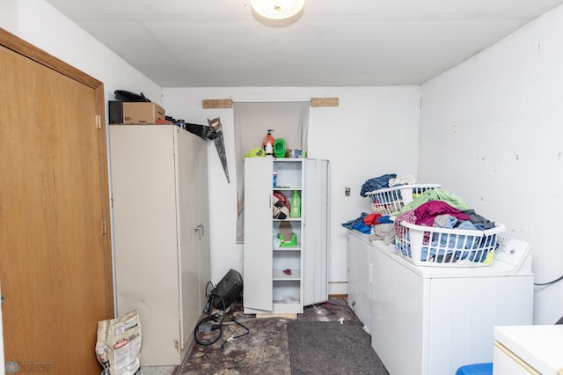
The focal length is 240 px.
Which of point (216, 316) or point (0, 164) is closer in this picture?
point (0, 164)

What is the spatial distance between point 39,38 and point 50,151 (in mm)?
621

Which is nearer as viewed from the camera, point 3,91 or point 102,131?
point 3,91

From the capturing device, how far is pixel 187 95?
111 inches

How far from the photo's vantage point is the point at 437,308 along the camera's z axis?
1324mm

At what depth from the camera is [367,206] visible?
2.88 metres

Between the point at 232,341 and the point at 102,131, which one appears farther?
the point at 232,341

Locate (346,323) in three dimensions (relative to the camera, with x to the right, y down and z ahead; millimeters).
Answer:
(636, 1337, 2404)

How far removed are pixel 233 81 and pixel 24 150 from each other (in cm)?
185

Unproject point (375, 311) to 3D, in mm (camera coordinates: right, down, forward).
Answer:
(756, 997, 1972)

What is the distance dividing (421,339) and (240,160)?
2.26m

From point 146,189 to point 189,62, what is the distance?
3.84 feet

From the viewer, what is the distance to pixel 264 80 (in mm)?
2604

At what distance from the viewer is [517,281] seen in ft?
4.46

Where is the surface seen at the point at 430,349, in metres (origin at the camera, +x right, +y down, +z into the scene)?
(0.81, 0.88, 1.33)

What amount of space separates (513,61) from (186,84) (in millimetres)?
2888

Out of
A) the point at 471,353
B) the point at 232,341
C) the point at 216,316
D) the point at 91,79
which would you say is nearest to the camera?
the point at 471,353

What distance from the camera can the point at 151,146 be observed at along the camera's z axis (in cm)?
183

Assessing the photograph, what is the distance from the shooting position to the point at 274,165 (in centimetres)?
284

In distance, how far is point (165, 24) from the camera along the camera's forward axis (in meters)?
1.58

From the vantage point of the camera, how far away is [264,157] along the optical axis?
2477 mm

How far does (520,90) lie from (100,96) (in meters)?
2.94

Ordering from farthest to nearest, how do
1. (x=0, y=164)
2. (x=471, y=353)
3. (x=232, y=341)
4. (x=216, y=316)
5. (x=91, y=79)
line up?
(x=216, y=316) → (x=232, y=341) → (x=91, y=79) → (x=471, y=353) → (x=0, y=164)
